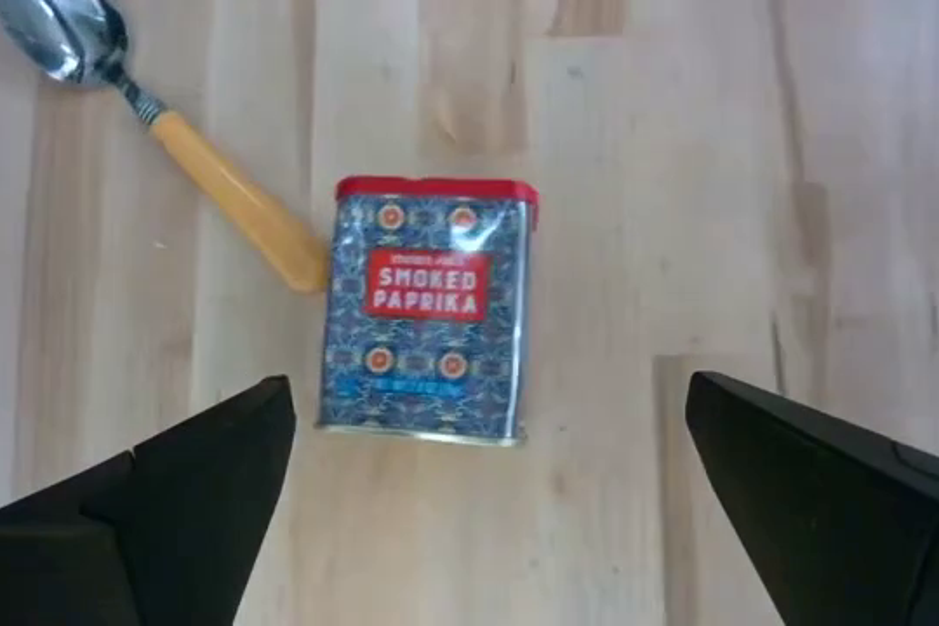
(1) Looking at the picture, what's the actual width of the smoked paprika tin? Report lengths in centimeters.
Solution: I'd say 6.0 cm.
